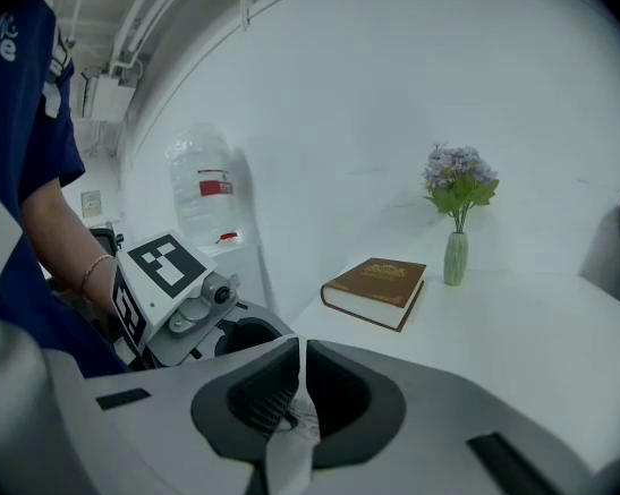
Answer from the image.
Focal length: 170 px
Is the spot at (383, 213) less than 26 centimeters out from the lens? Nope
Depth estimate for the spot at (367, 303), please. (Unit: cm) Roughly 27.3 centimeters
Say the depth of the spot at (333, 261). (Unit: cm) Roughly 62.7 centimeters
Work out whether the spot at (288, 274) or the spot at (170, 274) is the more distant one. The spot at (288, 274)
